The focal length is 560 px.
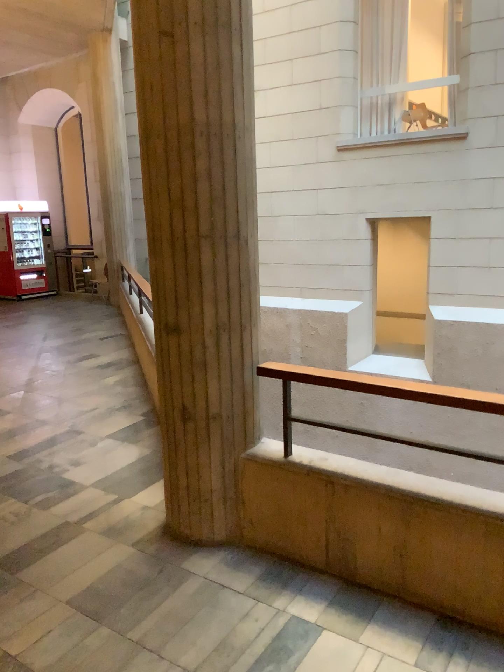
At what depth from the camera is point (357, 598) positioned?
237 centimetres

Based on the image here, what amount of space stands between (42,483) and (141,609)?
1462 mm

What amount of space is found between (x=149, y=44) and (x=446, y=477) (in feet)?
7.32

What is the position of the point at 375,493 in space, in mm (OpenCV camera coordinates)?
(529, 701, 2367)

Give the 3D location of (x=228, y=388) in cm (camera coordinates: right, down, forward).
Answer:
(-11, 29, 265)

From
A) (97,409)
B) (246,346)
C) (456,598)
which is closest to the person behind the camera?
(456,598)

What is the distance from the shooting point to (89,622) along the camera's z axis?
228 cm

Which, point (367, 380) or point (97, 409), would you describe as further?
point (97, 409)

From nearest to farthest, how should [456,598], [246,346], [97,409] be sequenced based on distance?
[456,598]
[246,346]
[97,409]

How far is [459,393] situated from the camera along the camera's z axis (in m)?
2.13

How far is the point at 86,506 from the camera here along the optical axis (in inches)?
126

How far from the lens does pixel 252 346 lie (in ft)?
8.98

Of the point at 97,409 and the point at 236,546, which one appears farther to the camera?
the point at 97,409

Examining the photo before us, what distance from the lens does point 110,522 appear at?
3018 millimetres

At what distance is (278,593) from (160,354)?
1176 mm

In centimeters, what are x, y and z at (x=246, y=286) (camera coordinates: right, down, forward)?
(-2, -20, 264)

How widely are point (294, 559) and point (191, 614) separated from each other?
0.57 metres

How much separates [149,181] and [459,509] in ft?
6.22

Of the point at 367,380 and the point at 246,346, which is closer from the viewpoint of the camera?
the point at 367,380

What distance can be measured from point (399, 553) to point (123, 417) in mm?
2785

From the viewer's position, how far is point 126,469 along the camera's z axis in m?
3.64

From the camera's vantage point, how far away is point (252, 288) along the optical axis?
2686 mm

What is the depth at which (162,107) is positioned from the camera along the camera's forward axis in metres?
2.38
